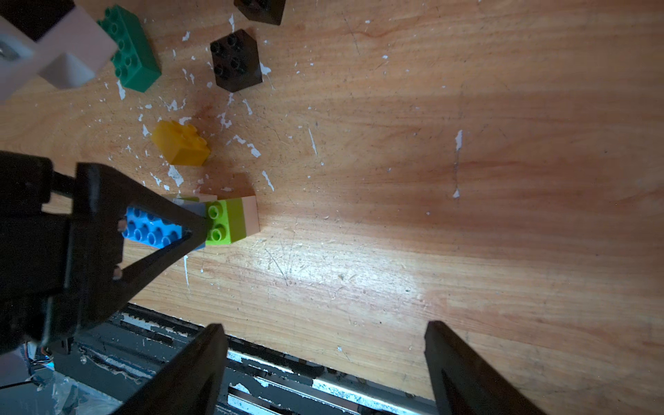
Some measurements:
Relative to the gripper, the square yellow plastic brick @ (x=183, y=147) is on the left.
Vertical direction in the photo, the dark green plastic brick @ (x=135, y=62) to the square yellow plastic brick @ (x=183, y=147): down.
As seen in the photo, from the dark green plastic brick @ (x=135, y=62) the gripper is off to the right.
